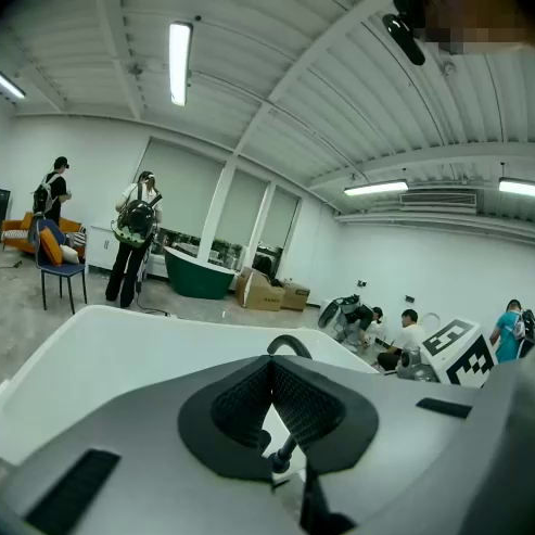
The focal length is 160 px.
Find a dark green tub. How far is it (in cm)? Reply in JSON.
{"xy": [200, 270], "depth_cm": 232.4}
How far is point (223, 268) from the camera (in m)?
2.85
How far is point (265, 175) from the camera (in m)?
3.03
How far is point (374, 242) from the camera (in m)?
3.29
